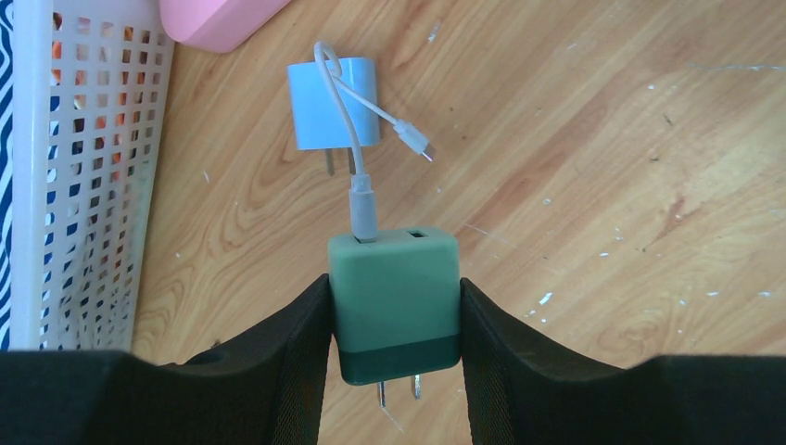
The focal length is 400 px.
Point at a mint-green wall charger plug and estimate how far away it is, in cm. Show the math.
Location: (394, 273)
Opposite edges: (391, 230), (404, 376)
Size in pixels = sqrt((404 - 391)^2 + (376 - 230)^2) = 147 px
Actual size ≈ 4.6 cm
Distance from the camera = focal length * actual size / size in pixels = 400 * 4.6 / 147 = 12.5 cm
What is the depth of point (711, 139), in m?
0.18
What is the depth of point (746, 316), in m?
0.20
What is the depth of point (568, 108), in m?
0.19
